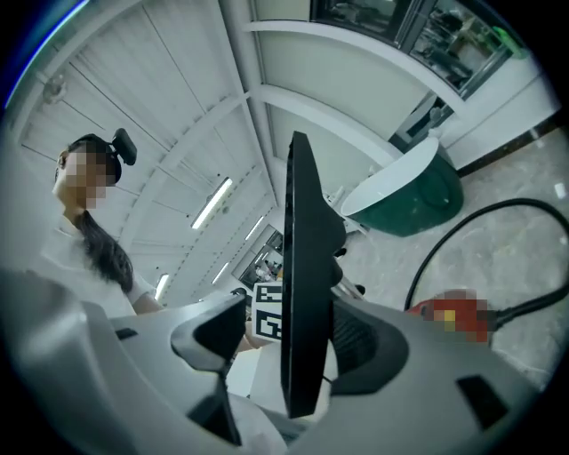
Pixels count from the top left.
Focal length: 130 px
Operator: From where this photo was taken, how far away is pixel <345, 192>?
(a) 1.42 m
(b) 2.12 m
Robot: (b)
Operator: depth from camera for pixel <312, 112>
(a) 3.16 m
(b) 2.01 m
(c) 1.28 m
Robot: (c)
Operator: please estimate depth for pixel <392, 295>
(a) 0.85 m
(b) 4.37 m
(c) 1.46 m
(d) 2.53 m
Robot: (a)
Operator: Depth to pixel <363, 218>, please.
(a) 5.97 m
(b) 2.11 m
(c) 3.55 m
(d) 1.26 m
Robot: (d)
